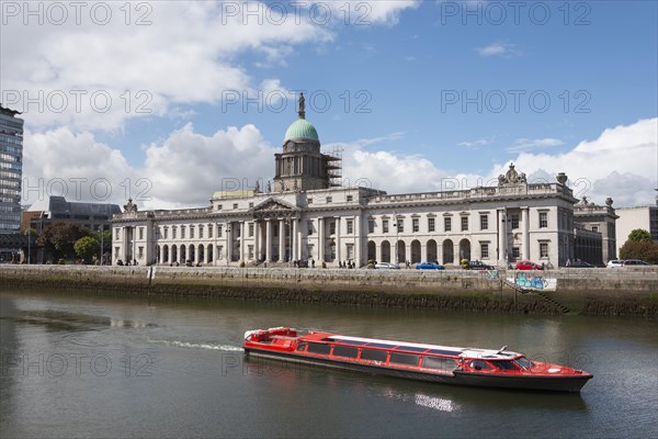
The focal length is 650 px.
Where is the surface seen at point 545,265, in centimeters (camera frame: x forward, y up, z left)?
(6481, -456, -2169)

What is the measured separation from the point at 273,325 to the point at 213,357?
1101 centimetres

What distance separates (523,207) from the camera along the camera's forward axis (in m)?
70.6

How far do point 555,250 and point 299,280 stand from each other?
27505 millimetres

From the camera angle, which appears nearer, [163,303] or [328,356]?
[328,356]

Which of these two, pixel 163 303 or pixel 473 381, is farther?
pixel 163 303

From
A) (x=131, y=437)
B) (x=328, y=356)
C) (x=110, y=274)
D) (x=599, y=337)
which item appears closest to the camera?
(x=131, y=437)

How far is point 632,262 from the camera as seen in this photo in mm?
58625

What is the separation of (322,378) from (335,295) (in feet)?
99.4

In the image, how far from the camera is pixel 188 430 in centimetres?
2098

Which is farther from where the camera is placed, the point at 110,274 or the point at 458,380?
the point at 110,274

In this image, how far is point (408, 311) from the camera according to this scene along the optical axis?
51406mm

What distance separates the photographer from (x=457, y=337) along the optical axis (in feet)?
120

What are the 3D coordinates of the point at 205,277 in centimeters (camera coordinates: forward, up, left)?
(7131, -634, 1359)

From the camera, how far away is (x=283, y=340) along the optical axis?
32031mm

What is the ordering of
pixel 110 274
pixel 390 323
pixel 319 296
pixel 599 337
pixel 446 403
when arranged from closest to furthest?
pixel 446 403 < pixel 599 337 < pixel 390 323 < pixel 319 296 < pixel 110 274

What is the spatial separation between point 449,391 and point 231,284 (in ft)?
148

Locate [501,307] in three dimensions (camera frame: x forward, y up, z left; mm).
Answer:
(49531, -6756, -13219)

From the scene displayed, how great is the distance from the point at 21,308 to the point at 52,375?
30.3 m

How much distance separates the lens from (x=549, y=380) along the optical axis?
24.8 m

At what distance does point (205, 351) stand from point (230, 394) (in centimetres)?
851

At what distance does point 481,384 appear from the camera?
84.2 ft

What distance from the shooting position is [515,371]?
25297 mm
